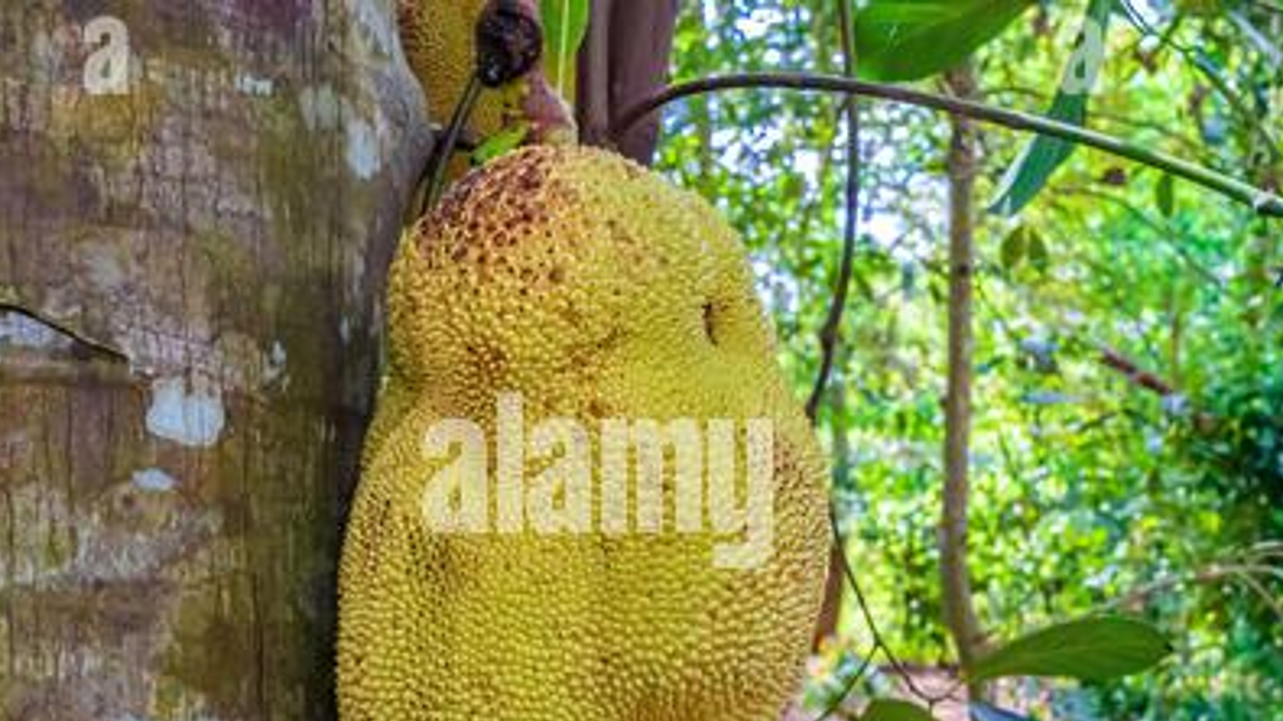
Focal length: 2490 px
If you measured from the camera, would the green leaf at <1079, 651> or the jackfruit at <560, 550> be closer?
the jackfruit

What's the camera's distance to point <180, 245> in cm?
114.4 centimeters

i need the depth for point <170, 303>
In cm, please.
114.0 centimeters

i need the depth for point <417, 664>
In cm, please.
117.6 centimeters

